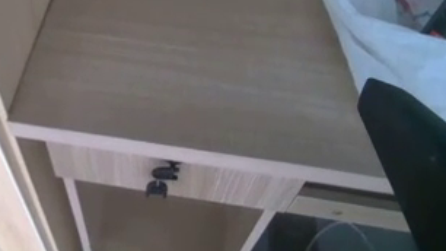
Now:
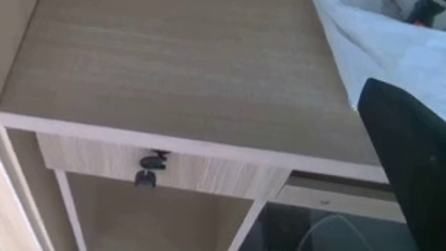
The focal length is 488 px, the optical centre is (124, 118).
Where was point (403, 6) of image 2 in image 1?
[418, 16]
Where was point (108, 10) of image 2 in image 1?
[119, 18]
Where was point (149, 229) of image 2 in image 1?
[155, 235]
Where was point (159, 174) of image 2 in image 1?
[171, 184]
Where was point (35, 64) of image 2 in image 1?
[46, 73]
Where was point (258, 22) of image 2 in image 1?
[271, 31]
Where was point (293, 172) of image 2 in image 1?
[306, 184]
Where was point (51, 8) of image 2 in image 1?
[62, 15]
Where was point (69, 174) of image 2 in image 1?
[78, 183]
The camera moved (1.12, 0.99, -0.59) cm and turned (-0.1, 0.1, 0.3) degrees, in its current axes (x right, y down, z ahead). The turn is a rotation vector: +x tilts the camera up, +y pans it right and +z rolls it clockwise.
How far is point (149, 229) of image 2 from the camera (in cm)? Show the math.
Same point in image 1: (155, 235)
Lens distortion: small
Corrected for the turn = (155, 235) rotated by (0.1, -0.1, -0.3) degrees = (155, 234)
Parallax in x = 155 - 149 = 6 px, too small to triangulate
Depth by eye ≈ 102.0 cm
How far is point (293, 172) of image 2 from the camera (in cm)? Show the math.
Same point in image 1: (306, 184)
Lens distortion: small
Corrected for the turn = (306, 184) rotated by (0.1, -0.1, -0.3) degrees = (305, 182)
Parallax in x = 305 - 293 = 12 px
Pixels from centre = 305 - 124 = 181 px
Depth = (focal length · move right - pixels from centre · move ahead) / parallax = (488 · 1.12 - 181 · (-0.59)) / 12 = (546.56 - (-106.79)) / 12 = 653.35 / 12 = 54.4 cm
